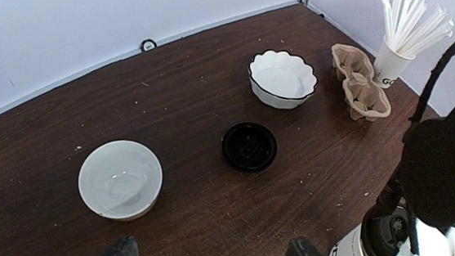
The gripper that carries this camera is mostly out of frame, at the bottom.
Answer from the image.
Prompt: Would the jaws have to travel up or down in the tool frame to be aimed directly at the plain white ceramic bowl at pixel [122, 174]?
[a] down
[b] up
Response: a

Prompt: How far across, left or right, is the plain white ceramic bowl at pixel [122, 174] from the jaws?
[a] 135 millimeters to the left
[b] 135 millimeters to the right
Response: a

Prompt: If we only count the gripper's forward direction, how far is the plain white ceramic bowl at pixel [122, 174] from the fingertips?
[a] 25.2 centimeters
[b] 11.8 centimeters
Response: a

